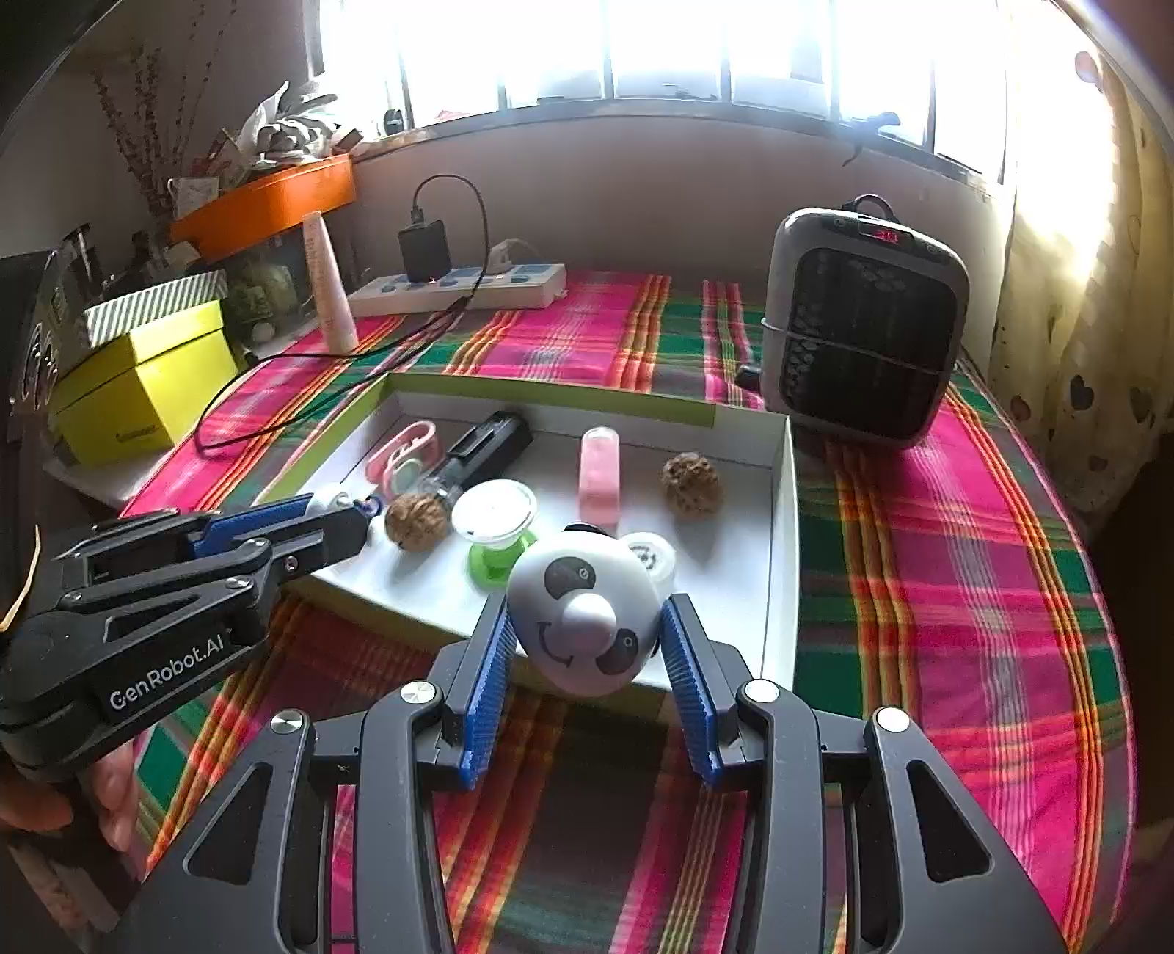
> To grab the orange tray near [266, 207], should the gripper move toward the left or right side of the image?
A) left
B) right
A) left
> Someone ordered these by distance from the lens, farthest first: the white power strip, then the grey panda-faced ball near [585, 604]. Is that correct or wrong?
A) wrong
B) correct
B) correct
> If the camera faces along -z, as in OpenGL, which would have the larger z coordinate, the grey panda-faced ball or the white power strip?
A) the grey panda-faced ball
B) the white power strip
A) the grey panda-faced ball
